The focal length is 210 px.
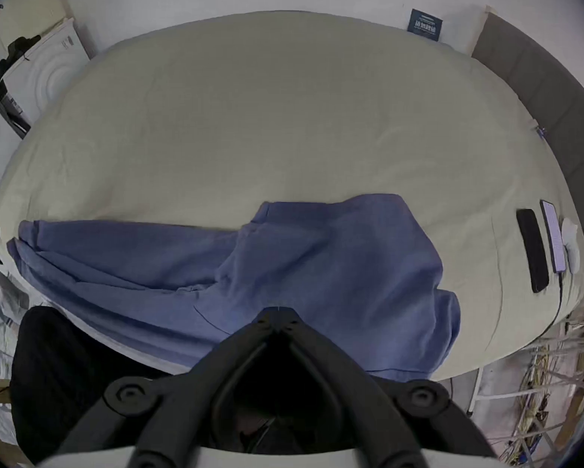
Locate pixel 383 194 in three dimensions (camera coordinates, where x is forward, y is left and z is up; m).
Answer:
(0.230, -0.106, 0.044)

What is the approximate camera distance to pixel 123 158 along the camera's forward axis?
246 mm

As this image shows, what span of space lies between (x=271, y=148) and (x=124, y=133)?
27.5 centimetres

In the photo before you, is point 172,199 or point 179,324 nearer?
point 179,324

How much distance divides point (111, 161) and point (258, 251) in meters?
0.29

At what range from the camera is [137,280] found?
0.20 metres

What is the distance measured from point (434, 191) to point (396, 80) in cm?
27.6

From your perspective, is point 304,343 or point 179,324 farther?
point 179,324

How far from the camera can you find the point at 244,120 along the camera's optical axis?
270 millimetres

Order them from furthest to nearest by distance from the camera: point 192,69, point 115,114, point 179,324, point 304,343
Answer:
1. point 192,69
2. point 115,114
3. point 179,324
4. point 304,343

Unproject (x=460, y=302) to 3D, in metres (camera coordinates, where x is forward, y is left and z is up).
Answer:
(0.191, -0.196, -0.084)

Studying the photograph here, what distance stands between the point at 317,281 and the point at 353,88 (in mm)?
329

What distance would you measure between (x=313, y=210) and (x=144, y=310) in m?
0.23

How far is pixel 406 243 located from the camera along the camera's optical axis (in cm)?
21.1

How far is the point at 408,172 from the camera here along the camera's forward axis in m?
0.25

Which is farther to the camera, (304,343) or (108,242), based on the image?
(108,242)

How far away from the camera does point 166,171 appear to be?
239 mm

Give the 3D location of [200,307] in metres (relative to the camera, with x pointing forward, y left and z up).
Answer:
(0.205, 0.096, -0.079)

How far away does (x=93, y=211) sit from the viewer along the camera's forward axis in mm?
216

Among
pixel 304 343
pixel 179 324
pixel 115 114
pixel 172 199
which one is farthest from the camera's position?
pixel 115 114

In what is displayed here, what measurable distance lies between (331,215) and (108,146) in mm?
386

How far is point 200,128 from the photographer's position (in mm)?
265

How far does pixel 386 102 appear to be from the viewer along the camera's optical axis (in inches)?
11.70
